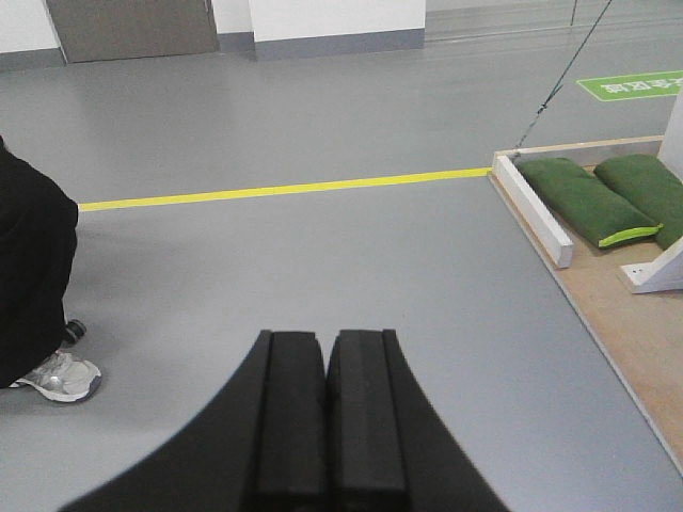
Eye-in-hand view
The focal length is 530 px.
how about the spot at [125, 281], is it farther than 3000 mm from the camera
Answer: No.
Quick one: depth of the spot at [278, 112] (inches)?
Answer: 96.3 in.
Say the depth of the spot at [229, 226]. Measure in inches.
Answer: 67.5 in.
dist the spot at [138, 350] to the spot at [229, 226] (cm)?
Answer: 53.1 cm.
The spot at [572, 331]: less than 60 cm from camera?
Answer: No.
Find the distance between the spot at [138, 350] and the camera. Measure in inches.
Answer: 51.7 in.
